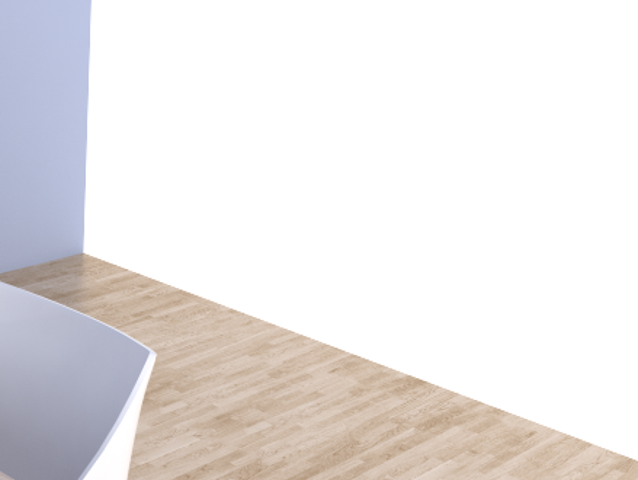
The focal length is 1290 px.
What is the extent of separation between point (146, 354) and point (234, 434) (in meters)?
1.65

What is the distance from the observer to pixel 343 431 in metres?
3.28

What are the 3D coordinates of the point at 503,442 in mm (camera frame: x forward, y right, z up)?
(3302, 450, -497)

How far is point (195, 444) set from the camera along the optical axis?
3132mm

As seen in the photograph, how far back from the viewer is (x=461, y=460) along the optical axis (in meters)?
3.19

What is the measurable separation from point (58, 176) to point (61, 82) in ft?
1.06

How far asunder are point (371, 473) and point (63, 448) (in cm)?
143

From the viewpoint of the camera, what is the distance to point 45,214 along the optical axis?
14.0 ft

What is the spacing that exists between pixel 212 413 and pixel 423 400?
1.90 feet

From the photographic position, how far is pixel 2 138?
4050 millimetres

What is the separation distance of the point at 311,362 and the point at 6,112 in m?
1.28

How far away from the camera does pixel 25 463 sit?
1792mm

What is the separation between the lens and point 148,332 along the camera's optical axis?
12.5 ft

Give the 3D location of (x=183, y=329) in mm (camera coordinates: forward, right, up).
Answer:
(3845, -403, -266)

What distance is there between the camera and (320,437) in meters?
3.23

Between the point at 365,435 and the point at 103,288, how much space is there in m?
1.22

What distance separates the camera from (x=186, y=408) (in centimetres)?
332

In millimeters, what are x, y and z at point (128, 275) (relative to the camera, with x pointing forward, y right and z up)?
(4264, -633, -119)
